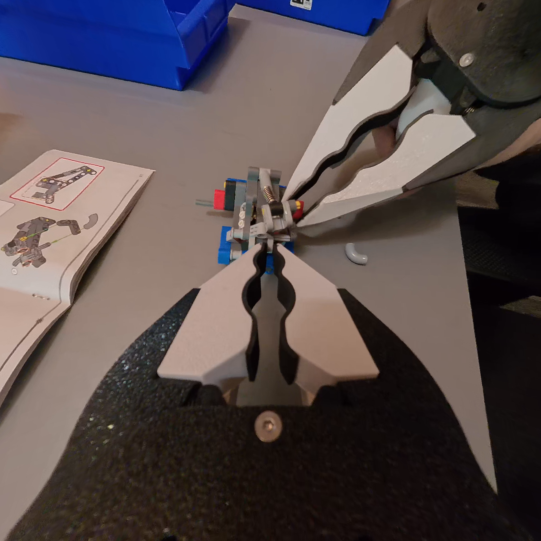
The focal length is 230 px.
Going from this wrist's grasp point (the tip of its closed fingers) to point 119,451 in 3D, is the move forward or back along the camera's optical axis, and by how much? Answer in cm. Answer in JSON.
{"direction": "back", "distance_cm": 10.6}

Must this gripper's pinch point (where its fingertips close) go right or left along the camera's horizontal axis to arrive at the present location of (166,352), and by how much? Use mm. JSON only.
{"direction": "left", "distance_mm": 32}

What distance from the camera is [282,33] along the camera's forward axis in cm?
34.4

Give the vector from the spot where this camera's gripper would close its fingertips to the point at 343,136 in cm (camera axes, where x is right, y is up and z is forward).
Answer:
(4.3, 6.4, -2.0)

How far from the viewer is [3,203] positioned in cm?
17.8

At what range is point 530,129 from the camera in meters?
0.130

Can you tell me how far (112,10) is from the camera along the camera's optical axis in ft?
0.690

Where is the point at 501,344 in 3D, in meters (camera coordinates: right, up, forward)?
(0.180, -0.058, 0.177)

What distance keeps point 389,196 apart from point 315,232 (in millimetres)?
70

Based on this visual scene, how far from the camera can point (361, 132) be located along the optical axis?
139mm

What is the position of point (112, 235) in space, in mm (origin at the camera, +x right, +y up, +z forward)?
(-128, 29, 184)

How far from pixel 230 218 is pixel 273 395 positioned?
140 millimetres

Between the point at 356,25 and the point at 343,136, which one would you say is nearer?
the point at 343,136

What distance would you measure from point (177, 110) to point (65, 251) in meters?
0.195

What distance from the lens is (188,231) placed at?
7.44 inches

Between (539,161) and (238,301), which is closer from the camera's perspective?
(238,301)

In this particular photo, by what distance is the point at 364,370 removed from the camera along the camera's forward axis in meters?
0.066

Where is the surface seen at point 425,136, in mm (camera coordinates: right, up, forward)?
(84, 72, 122)

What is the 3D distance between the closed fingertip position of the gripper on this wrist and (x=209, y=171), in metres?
0.120

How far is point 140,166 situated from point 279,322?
197 millimetres

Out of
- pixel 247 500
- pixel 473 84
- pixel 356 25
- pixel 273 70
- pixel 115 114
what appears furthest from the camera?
pixel 356 25

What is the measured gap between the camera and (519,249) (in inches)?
9.04

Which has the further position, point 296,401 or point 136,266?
point 136,266

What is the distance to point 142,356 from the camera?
69mm

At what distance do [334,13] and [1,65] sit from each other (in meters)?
0.506

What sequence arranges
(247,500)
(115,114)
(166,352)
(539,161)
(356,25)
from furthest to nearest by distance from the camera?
(356,25) > (115,114) > (539,161) > (166,352) > (247,500)

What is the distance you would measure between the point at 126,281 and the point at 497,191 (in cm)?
34.4
